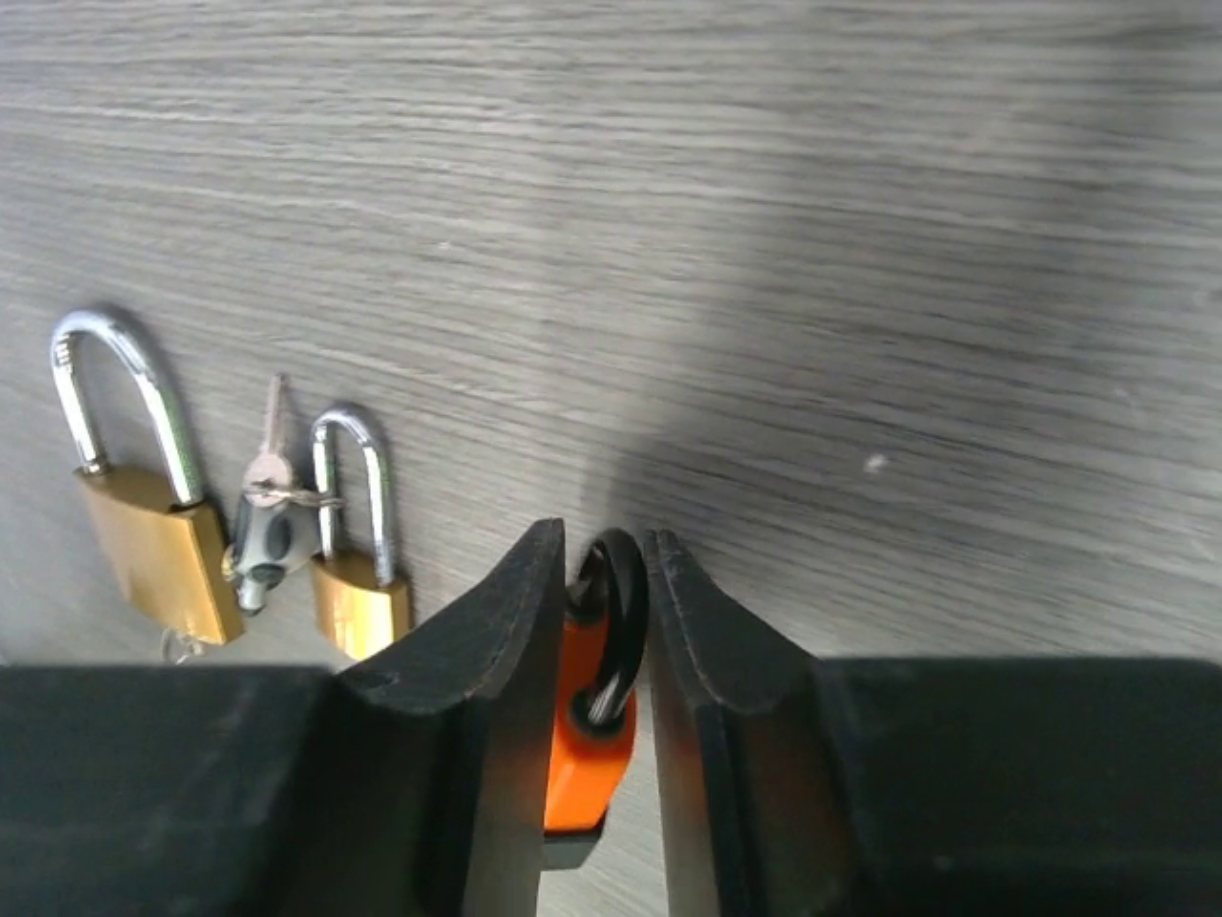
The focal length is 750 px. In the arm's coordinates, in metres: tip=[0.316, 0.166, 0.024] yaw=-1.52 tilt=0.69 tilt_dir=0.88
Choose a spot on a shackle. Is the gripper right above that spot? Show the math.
Shackle: at (107, 325)
Going straight down, the gripper lands at: (599, 548)
Gap right in the picture ≈ -0.168 m
Gap up in the picture ≈ 0.022 m
Picture right, in the arm's axes = (cos(yaw), sin(yaw)) = (cos(-1.52), sin(-1.52)) = (0.051, -0.999)
Picture up, in the arm's axes = (-sin(yaw), cos(yaw)) = (0.999, 0.051)
Move = gap right × picture right + gap up × picture up = -0.168 × (0.051, -0.999) + 0.022 × (0.999, 0.051) = (0.013, 0.169) m
New position = tip + move = (0.316, 0.166) + (0.013, 0.169) = (0.329, 0.335) m
Length of the move = √(0.013² + 0.169²) = 0.169 m
Lined up (within 0.02 m)? 0.169 ≥ 0.02, so no
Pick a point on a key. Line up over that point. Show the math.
Key: at (270, 476)
Going straight down, the gripper lands at: (599, 548)
Gap right in the picture ≈ -0.094 m
Gap up in the picture ≈ -0.006 m (measured in the arm's xy plane; from this camera angle, the point appears above the landing spot)
Picture right, in the arm's axes = (cos(yaw), sin(yaw)) = (cos(-1.52), sin(-1.52)) = (0.051, -0.999)
Picture up, in the arm's axes = (-sin(yaw), cos(yaw)) = (0.999, 0.051)
Move = gap right × picture right + gap up × picture up = -0.094 × (0.051, -0.999) + (-0.006) × (0.999, 0.051) = (-0.011, 0.094) m
New position = tip + move = (0.316, 0.166) + (-0.011, 0.094) = (0.305, 0.260) m
Length of the move = √((-0.011)² + 0.094²) = 0.095 m
Lined up before the move (within 0.02 m)? 0.095 ≥ 0.02, so no
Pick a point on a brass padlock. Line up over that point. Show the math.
Brass padlock: at (358, 591)
Going straight down, the gripper lands at: (599, 548)
Gap right in the picture ≈ -0.073 m
Gap up in the picture ≈ -0.036 m
Picture right, in the arm's axes = (cos(yaw), sin(yaw)) = (cos(-1.52), sin(-1.52)) = (0.051, -0.999)
Picture up, in the arm's axes = (-sin(yaw), cos(yaw)) = (0.999, 0.051)
Move = gap right × picture right + gap up × picture up = -0.073 × (0.051, -0.999) + (-0.036) × (0.999, 0.051) = (-0.040, 0.071) m
New position = tip + move = (0.316, 0.166) + (-0.040, 0.071) = (0.276, 0.237) m
Length of the move = √((-0.040)² + 0.071²) = 0.081 m
Lined up before the move (within 0.02 m)? 0.081 ≥ 0.02, so no
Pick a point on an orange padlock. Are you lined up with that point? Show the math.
Orange padlock: at (608, 597)
Going straight down, the gripper lands at: (599, 548)
Gap right in the picture ≈ 0.008 m
Gap up in the picture ≈ -0.003 m
Picture right, in the arm's axes = (cos(yaw), sin(yaw)) = (cos(-1.52), sin(-1.52)) = (0.051, -0.999)
Picture up, in the arm's axes = (-sin(yaw), cos(yaw)) = (0.999, 0.051)
Move = gap right × picture right + gap up × picture up = 0.008 × (0.051, -0.999) + (-0.003) × (0.999, 0.051) = (-0.003, -0.008) m
New position = tip + move = (0.316, 0.166) + (-0.003, -0.008) = (0.313, 0.158) m
Length of the move = √((-0.003)² + (-0.008)²) = 0.009 m
Lined up (within 0.02 m)? 0.009 < 0.02, so yes
